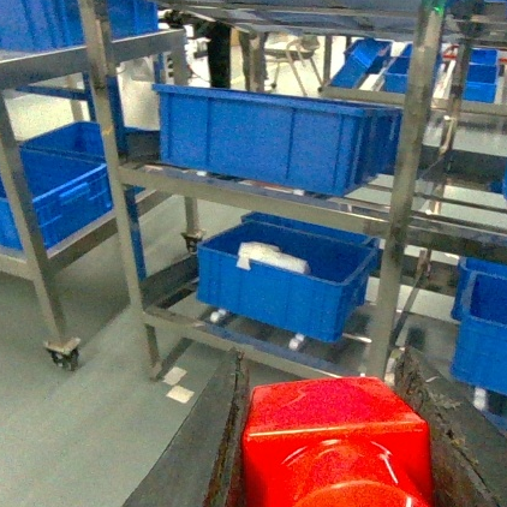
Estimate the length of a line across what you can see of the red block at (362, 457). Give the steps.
Actual size ≈ 3.1 cm
Edges: (244, 457), (429, 457)
Size in the image = 429 - 244 = 185 px
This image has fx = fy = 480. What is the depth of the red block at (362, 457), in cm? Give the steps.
Distance = focal length · actual size / size in the image = 480 · 3.1 / 185 = 8.0 cm
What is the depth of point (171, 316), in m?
1.294
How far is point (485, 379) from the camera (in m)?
1.088
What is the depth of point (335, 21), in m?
1.134
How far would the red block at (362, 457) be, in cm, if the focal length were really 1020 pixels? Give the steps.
Distance = focal length · actual size / size in the image = 1020 · 3.1 / 185 = 17.1 cm
